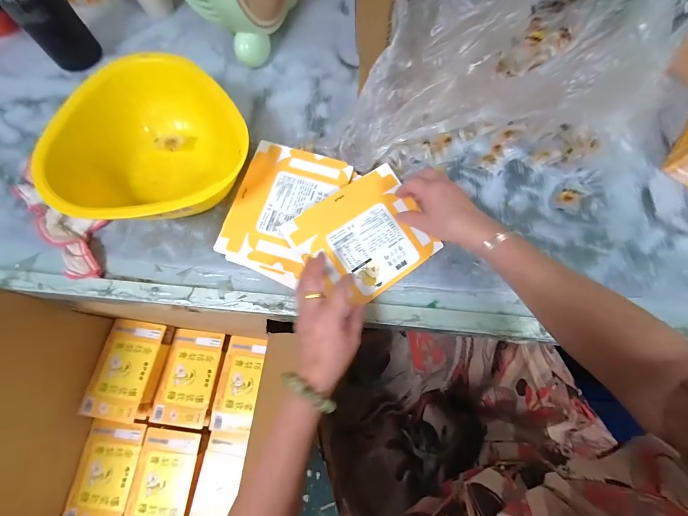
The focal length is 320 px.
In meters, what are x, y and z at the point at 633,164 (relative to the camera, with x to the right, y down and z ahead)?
(0.421, -0.137, 0.462)

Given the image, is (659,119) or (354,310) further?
(659,119)

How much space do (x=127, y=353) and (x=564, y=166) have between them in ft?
2.631

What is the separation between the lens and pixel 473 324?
1.295 feet

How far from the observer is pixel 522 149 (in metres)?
0.472

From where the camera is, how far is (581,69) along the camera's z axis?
30.2cm

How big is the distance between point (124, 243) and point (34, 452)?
0.408 meters

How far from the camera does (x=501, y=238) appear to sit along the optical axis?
1.073 ft

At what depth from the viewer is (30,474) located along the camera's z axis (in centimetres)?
51.7

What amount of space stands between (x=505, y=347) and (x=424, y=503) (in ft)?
0.866

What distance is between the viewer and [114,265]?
0.426 meters

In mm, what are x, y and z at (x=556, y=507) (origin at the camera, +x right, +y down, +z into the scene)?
(111, 130, 166)

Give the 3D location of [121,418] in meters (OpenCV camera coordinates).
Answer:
(-0.395, 0.284, 0.565)

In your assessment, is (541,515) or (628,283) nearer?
(541,515)

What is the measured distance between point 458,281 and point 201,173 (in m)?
0.419

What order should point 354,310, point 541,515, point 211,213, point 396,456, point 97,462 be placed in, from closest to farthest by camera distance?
1. point 541,515
2. point 354,310
3. point 396,456
4. point 211,213
5. point 97,462

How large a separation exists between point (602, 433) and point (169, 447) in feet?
2.212

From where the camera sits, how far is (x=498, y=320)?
394mm

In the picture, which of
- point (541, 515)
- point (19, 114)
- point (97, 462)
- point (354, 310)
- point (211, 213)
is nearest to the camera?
point (541, 515)

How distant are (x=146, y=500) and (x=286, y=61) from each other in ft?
2.603

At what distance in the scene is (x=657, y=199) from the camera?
450 mm

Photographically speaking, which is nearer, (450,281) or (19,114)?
(450,281)

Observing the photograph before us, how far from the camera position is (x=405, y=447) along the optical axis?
425mm
